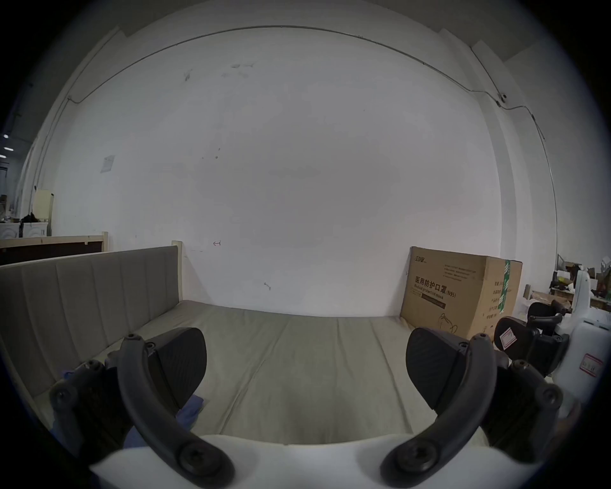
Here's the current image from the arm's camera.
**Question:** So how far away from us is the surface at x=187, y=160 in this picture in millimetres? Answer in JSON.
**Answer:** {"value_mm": 957}

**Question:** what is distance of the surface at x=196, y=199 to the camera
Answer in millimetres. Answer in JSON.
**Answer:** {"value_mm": 982}

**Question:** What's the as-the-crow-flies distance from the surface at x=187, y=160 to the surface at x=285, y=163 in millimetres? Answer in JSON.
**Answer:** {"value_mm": 671}

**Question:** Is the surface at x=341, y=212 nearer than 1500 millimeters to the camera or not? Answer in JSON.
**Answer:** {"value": true}

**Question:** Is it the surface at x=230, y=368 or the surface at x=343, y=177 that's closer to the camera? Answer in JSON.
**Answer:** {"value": "surface at x=230, y=368"}

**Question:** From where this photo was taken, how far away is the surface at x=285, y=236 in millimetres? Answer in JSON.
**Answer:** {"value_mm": 1036}

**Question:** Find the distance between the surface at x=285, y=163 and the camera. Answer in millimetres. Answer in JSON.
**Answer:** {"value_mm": 1009}

